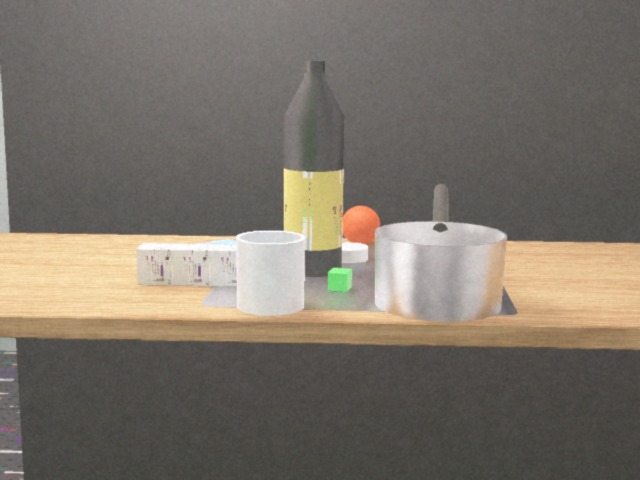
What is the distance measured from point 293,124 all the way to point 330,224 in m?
0.154

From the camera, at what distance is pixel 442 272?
111.0 cm

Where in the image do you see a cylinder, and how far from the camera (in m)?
(354,253), 1.430 m

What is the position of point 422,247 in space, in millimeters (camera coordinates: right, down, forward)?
(124, 9, 1109)

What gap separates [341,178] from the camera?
4.403 feet

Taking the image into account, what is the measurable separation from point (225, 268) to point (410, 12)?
2.605 feet

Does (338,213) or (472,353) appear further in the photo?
(472,353)

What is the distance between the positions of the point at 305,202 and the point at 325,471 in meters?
0.892

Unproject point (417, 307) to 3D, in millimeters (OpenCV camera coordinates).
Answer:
(120, 83, 1128)

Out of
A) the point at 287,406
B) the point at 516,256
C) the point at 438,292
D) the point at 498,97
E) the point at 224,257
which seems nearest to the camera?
the point at 438,292

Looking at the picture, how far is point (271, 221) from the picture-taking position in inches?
75.03

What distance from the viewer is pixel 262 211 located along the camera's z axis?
1902mm

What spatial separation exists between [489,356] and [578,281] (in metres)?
0.642

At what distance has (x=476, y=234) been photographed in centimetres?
124.5

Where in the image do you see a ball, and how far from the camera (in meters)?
(360,225), 1.539 meters

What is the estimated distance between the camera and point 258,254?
3.699ft

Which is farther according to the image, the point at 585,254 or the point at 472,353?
the point at 472,353

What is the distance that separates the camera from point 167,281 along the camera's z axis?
1281 millimetres

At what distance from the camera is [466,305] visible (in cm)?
112.3
